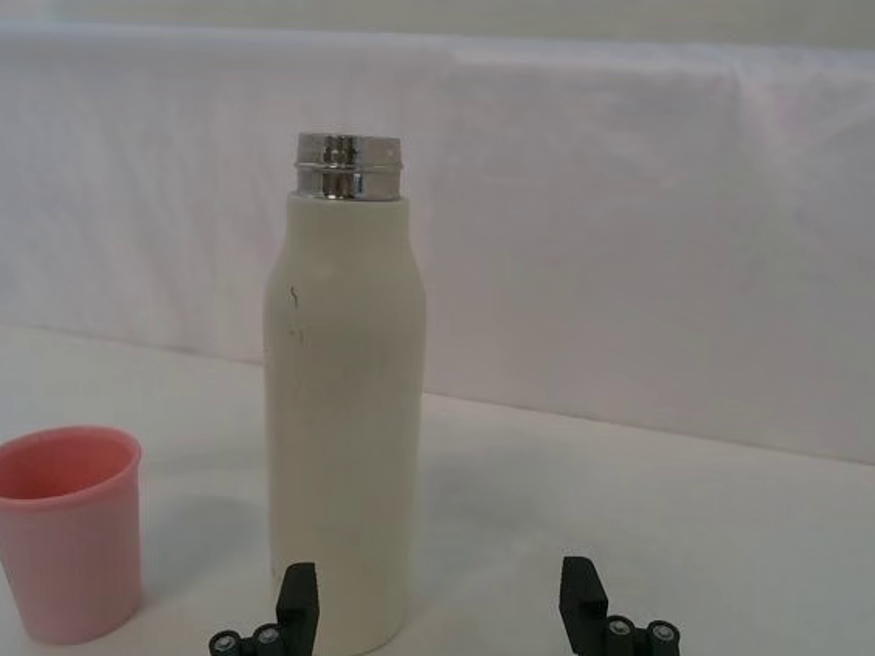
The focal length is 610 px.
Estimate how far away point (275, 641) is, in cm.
14.5
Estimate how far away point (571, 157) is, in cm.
46.4
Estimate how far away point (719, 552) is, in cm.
37.1
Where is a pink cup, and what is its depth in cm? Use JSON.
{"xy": [61, 532], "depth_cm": 25.0}
